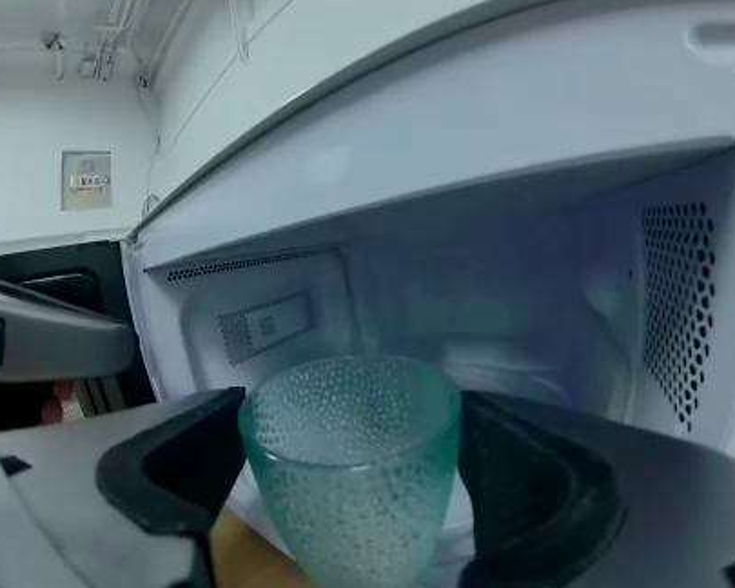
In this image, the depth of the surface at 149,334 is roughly 0.180 metres.
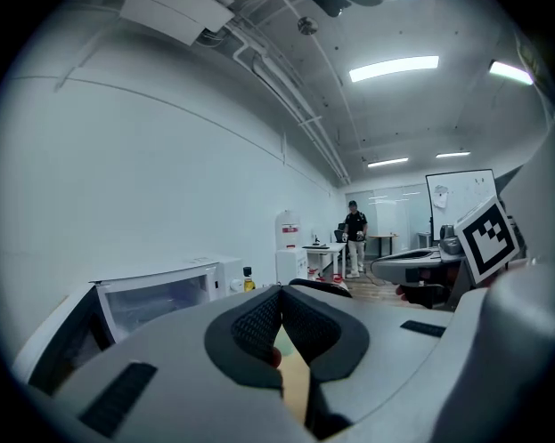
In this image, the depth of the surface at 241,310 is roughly 0.070 metres.
